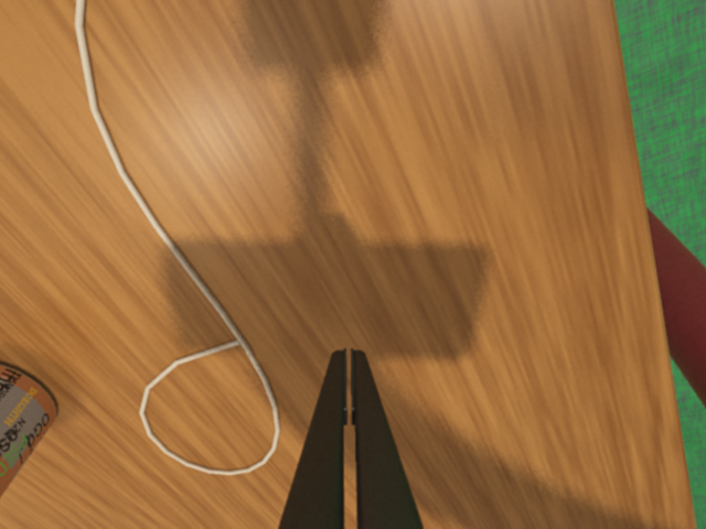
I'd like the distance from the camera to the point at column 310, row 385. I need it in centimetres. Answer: 32
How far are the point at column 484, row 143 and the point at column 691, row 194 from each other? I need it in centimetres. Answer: 92
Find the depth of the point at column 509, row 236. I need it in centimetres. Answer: 24
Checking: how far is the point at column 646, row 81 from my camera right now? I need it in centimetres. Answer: 82
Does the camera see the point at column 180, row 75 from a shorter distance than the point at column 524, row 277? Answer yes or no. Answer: Yes.
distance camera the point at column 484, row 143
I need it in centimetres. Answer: 22
